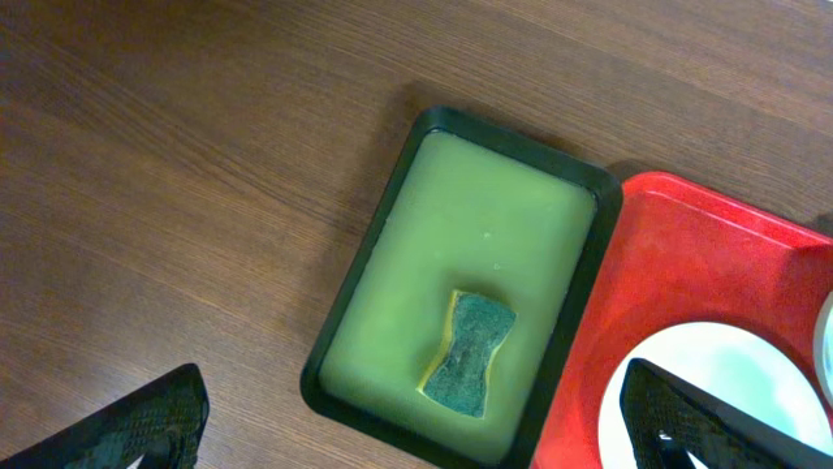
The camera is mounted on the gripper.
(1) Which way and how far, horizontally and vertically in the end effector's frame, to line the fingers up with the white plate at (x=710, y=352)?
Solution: To center the white plate at (x=710, y=352) on the tool axis, the gripper moves 25.5 cm right and 18.0 cm down.
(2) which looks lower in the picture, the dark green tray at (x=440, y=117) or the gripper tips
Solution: In the picture, the gripper tips appear lower than the dark green tray at (x=440, y=117).
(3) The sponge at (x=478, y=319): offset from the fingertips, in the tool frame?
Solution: The fingertips will meet the sponge at (x=478, y=319) after a gripper-frame move of 5.0 cm right, 14.4 cm down and 21.3 cm forward.
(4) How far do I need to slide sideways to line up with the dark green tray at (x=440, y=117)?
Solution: The lateral shift required before the jaws line up with the dark green tray at (x=440, y=117) is 2.0 cm right.
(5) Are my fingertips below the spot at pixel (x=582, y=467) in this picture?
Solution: No.
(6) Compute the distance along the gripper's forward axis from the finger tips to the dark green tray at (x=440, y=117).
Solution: The axial distance from the jaws to the dark green tray at (x=440, y=117) is 31.4 cm.
